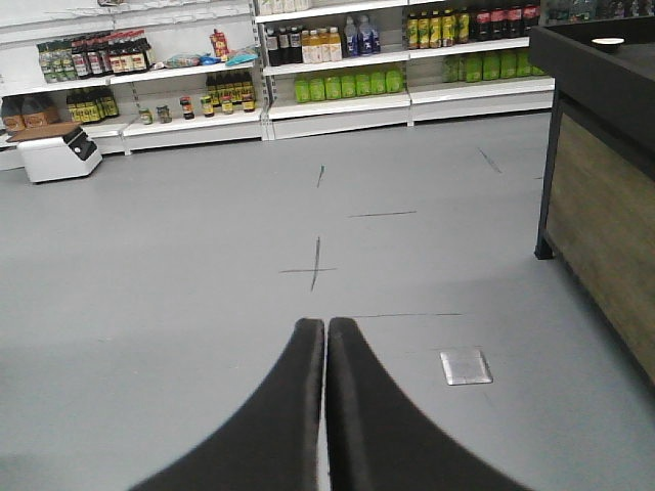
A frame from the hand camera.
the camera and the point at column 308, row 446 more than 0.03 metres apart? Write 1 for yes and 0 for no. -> 1
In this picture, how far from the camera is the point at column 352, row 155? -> The camera is 2.88 metres from the point at column 352, row 155.
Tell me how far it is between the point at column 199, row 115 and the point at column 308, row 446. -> The distance is about 3.60 metres.
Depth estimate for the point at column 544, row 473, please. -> The depth is 1.09 metres.
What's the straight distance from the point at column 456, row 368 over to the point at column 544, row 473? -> About 0.34 metres.
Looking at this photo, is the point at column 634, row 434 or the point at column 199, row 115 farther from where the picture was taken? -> It's the point at column 199, row 115.
